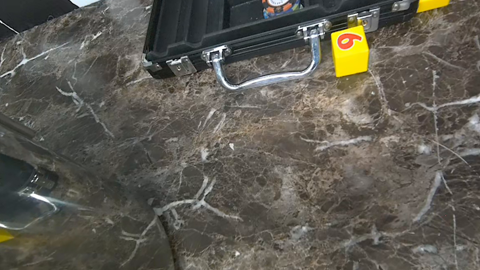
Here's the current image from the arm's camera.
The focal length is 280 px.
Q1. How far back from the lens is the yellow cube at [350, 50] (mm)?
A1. The depth is 241 mm.

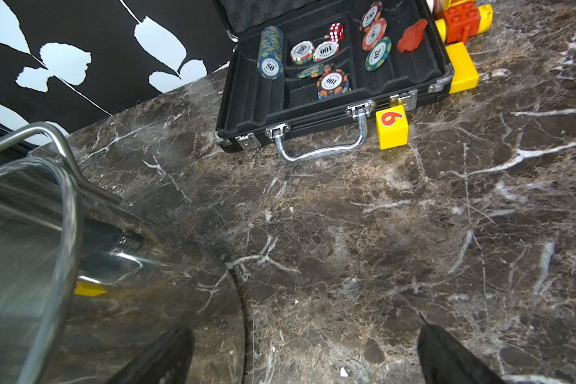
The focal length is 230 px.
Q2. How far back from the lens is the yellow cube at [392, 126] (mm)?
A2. The depth is 231 mm.

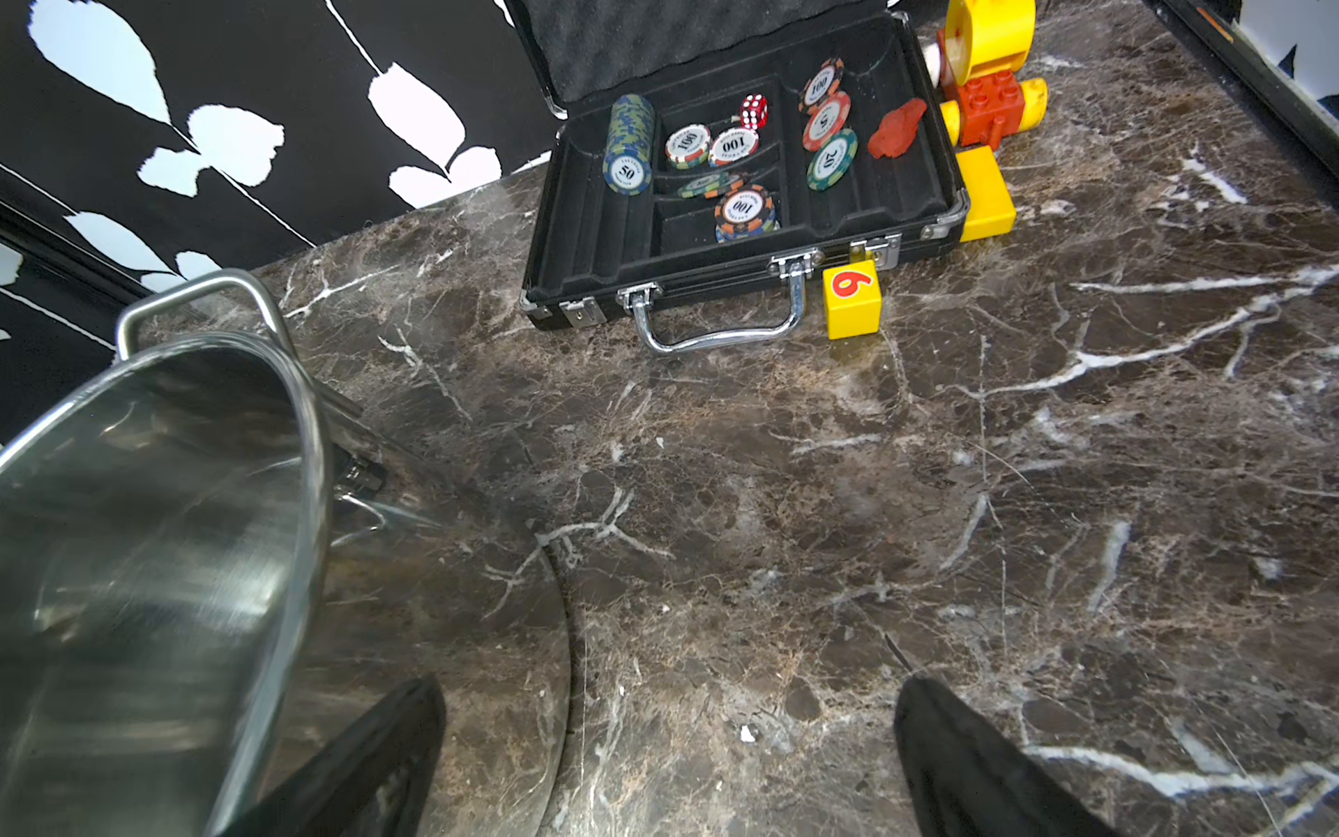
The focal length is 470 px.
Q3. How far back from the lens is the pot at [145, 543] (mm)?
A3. The depth is 241 mm.

